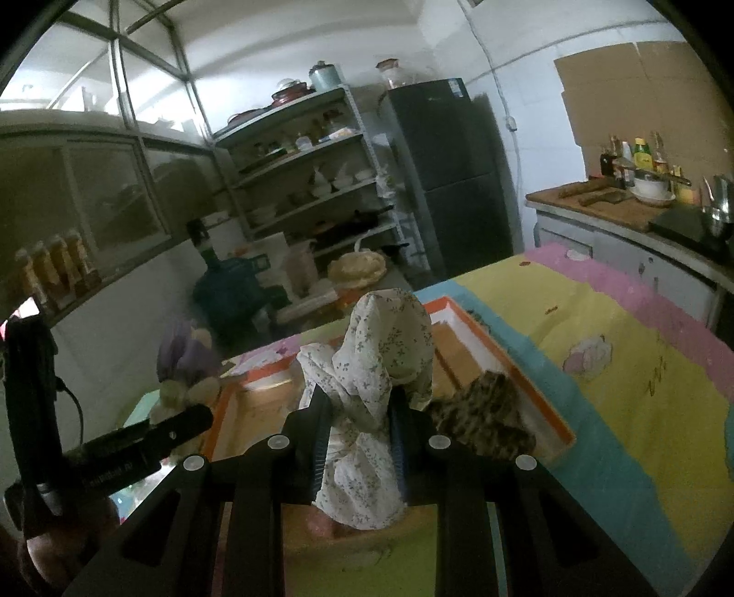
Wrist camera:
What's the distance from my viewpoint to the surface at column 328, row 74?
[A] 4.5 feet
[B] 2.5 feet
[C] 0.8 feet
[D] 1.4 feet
[A]
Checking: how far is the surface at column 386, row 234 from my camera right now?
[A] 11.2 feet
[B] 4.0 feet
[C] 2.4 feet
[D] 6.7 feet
[D]
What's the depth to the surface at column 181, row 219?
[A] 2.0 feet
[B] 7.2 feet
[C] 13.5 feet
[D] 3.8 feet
[D]
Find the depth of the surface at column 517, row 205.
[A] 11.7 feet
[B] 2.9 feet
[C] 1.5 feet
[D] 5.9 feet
[D]
